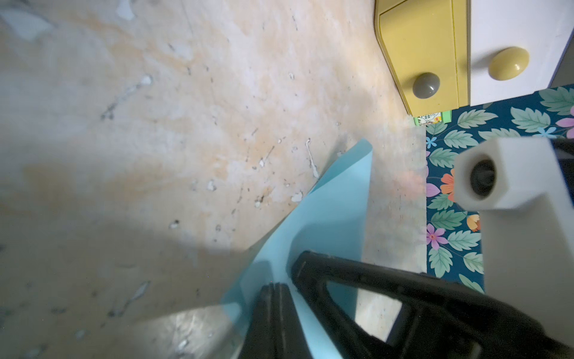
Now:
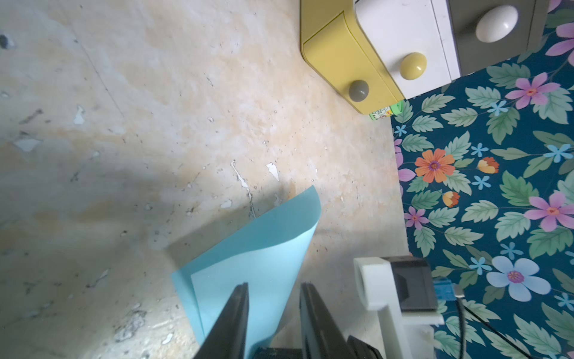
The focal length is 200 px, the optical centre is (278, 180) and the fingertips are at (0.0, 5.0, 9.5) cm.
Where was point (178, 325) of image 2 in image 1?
out of view
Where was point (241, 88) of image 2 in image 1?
[323, 45]
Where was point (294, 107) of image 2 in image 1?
[363, 89]
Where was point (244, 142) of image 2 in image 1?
[319, 117]
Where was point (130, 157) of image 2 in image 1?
[195, 100]
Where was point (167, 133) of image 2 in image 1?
[244, 78]
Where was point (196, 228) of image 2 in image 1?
[263, 226]
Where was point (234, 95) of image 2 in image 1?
[316, 53]
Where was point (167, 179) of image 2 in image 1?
[238, 147]
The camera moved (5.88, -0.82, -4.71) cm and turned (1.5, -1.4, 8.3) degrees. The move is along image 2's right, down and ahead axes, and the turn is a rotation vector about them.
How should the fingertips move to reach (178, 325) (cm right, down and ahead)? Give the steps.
In image 1: out of view, so can't triangulate
Depth by eye: about 13.0 cm
Right of the camera: about -6.4 cm
Down from the camera: about 8.8 cm
From the fingertips = (right, down, depth) - fingertips = (-6.4, 8.8, 13.0) - (0.0, 5.0, 9.5) = (-6.4, 3.8, 3.5) cm
Would closing now pinch that exact spot? no
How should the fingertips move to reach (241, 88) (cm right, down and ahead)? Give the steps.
In image 1: (323, 45)
Lens distortion: small
Without the rotation = (323, 45) rotated by (-1.5, 1.4, -8.3) degrees = (308, 47)
Disparity in x = 308 - 241 = 67 px
Pixels from centre = 308 - 278 = 30 px
Depth = (focal length * move right - pixels from centre * move ahead) / disparity = (200 * 5.88 - 30 * (-4.71)) / 67 = (1176 - (-141.3)) / 67 = 1317.3 / 67 = 19.7 cm
Right of the camera: about -3.6 cm
Down from the camera: about -8.5 cm
From the fingertips = (right, down, depth) - fingertips = (-3.6, -8.5, 19.7) - (0.0, 5.0, 9.5) = (-3.6, -13.5, 10.2) cm
Would closing now pinch that exact spot? no
